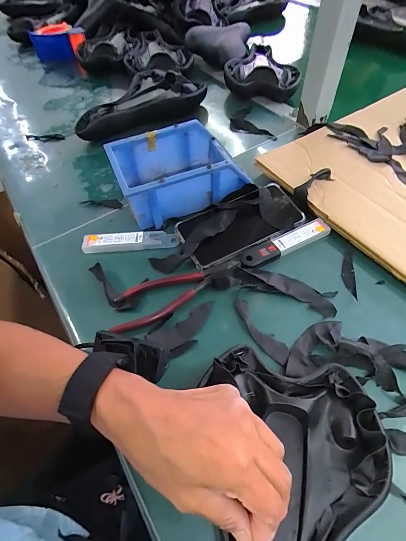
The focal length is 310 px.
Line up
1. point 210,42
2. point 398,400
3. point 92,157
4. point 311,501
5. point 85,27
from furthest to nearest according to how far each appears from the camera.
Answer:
point 85,27
point 210,42
point 92,157
point 398,400
point 311,501

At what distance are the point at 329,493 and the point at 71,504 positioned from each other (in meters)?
0.343

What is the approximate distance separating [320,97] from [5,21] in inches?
46.22

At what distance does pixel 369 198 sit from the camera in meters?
0.436

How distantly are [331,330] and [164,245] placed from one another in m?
0.231

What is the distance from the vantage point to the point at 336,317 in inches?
13.72

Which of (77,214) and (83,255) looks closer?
(83,255)

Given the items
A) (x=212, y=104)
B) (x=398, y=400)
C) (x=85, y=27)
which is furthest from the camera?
(x=85, y=27)

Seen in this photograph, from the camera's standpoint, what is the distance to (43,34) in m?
0.799

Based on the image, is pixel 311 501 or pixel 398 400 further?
pixel 398 400

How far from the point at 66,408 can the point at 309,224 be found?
1.142ft

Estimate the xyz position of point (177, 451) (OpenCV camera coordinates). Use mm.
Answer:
(-16, 110, 189)

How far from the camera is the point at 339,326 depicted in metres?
0.340

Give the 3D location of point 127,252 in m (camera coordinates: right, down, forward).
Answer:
(-0.102, -0.024, 0.421)

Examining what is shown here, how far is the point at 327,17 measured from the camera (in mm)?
443

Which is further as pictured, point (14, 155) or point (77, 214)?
point (14, 155)

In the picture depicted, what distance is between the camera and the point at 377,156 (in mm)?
484

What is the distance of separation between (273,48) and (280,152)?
0.712 m

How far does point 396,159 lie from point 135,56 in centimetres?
63.8

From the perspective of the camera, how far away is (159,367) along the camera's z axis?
0.283 meters

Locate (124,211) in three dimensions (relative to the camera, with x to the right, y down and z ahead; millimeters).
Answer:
(-119, -89, 468)

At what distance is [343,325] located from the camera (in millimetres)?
343

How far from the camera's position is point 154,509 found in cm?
24.9
